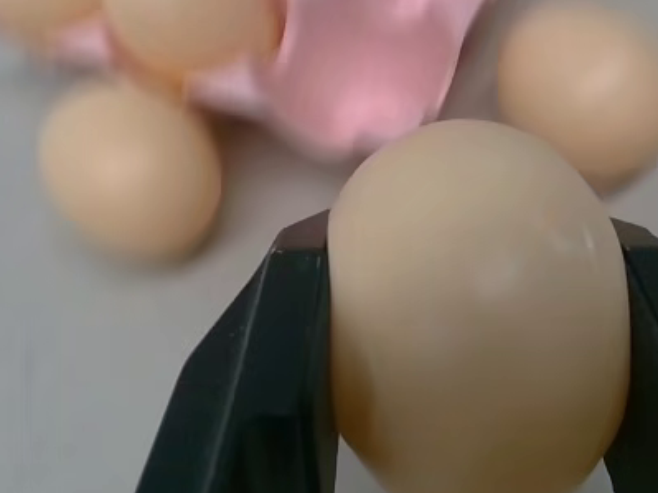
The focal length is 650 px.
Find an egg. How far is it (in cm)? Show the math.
Pixel: (482, 322)
Endpoints: (332, 329), (627, 321)
Apparent size = √((627 - 332)² + (329 - 321)²) = 295 px
Real size ≈ 3.4 cm
Depth = focal length · real size / apparent size = 650 · 3.4 / 295 = 7.5 cm
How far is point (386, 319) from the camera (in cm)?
7.2
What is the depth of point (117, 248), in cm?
14.7
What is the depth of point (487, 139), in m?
0.08
